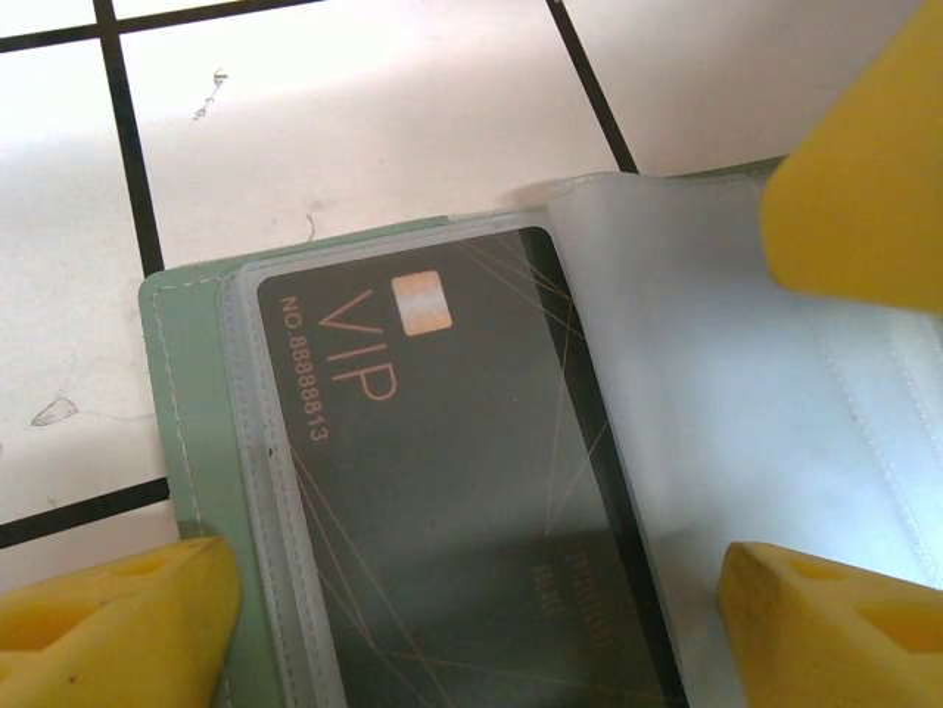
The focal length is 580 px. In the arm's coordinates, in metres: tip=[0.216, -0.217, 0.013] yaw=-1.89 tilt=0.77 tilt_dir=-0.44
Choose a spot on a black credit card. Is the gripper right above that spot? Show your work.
Black credit card: at (458, 487)
Where the gripper would land: (475, 569)
Gap right in the image ~ -0.003 m
Gap up in the image ~ 0.013 m
Image right, in the arm's axes = (cos(yaw), sin(yaw)) = (cos(-1.89), sin(-1.89)) = (-0.314, -0.949)
Image up, in the arm's axes = (-sin(yaw), cos(yaw)) = (0.949, -0.314)
Move = gap right * image right + gap up * image up = -0.003 * (-0.314, -0.949) + 0.013 * (0.949, -0.314) = (0.013, -0.001) m
Target = tip + move = (0.216, -0.217) + (0.013, -0.001) = (0.229, -0.218) m
Distance to move = sqrt(0.013**2 + (-0.001)**2) = 0.013 m
Lined up (within 0.02 m)? 0.013 < 0.02, so yes
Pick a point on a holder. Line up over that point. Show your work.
Holder: at (177, 384)
Where the gripper would land: (475, 569)
Gap right in the image ~ -0.053 m
Gap up in the image ~ 0.030 m
Image right, in the arm's axes = (cos(yaw), sin(yaw)) = (cos(-1.89), sin(-1.89)) = (-0.314, -0.949)
Image up, in the arm's axes = (-sin(yaw), cos(yaw)) = (0.949, -0.314)
Move = gap right * image right + gap up * image up = -0.053 * (-0.314, -0.949) + 0.030 * (0.949, -0.314) = (0.045, 0.041) m
Target = tip + move = (0.216, -0.217) + (0.045, 0.041) = (0.261, -0.176) m
Distance to move = sqrt(0.045**2 + 0.041**2) = 0.061 m
Already lined up (within 0.02 m)? 0.061 >= 0.02, so no
